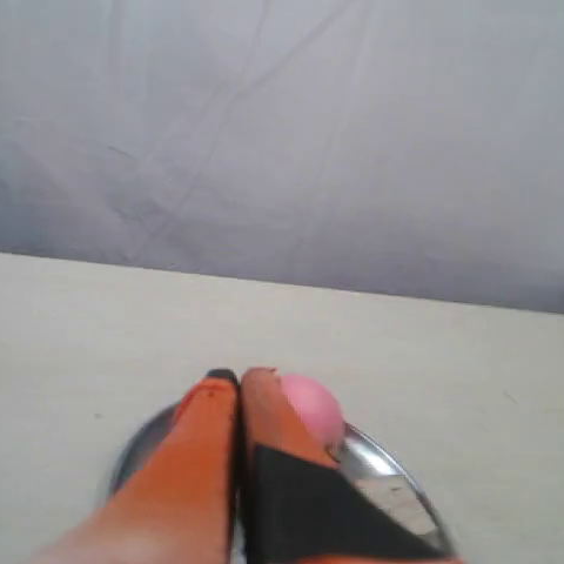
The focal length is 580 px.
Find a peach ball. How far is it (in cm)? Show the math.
Pixel: (314, 405)
Opposite edges: (295, 374), (340, 441)
Size in the image = sqrt((340 - 295)^2 + (441 - 374)^2) = 81 px
True size: about 6.4 cm
Distance = focal length * true size / size in the image = 580 * 6.4 / 81 = 45.8 cm
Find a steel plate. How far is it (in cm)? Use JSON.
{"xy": [395, 477], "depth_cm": 44.9}
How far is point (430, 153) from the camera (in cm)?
88.4
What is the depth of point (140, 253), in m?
0.889
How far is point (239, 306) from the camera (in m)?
0.706
